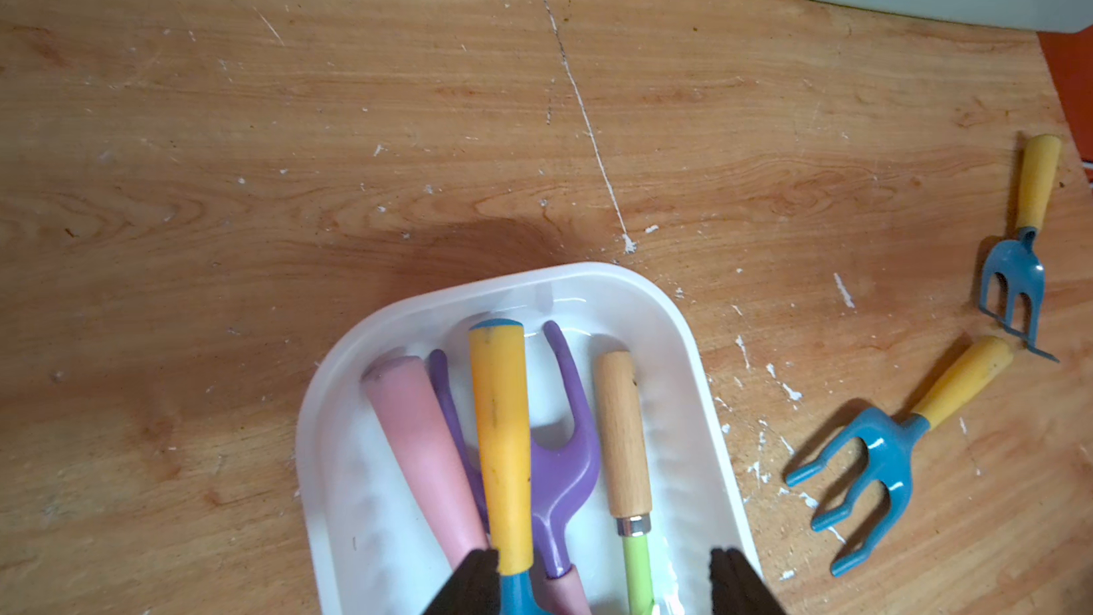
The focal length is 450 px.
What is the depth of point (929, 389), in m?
0.344
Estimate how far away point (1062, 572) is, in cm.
35.3
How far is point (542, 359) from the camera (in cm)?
24.7
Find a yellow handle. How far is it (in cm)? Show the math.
Pixel: (496, 338)
Opposite edges: (480, 449), (530, 445)
Size in pixels = √((530 − 480)² + (449 − 445)²) = 50 px
Actual size ≈ 2.2 cm
Distance from the camera = focal length × actual size ÷ size in pixels = 450 × 2.2 ÷ 50 = 19.8 cm
